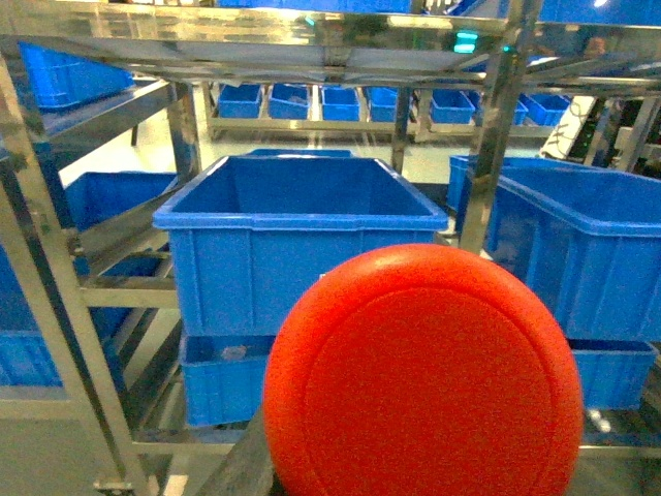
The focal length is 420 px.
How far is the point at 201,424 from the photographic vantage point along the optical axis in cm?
92.7

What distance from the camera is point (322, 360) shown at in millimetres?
70

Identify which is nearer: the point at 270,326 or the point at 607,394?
the point at 270,326

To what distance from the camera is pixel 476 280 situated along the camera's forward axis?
6.9 centimetres

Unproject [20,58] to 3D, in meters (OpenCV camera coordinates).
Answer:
(-0.395, -0.248, 0.517)

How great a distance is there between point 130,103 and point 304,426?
3.446ft

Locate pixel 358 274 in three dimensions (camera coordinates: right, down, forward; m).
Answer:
(0.003, 0.003, 0.071)

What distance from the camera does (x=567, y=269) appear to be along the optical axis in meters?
0.565

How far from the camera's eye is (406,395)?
71 mm

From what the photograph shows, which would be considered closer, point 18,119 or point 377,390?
point 377,390

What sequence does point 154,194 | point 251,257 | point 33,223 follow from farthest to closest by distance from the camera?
point 154,194, point 33,223, point 251,257

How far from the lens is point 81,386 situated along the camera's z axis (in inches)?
31.23

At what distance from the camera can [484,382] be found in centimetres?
7.0

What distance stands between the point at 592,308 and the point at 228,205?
655 millimetres

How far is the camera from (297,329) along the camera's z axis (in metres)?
0.071

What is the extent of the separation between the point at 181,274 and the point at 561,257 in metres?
0.511

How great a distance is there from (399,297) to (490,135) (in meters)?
0.567
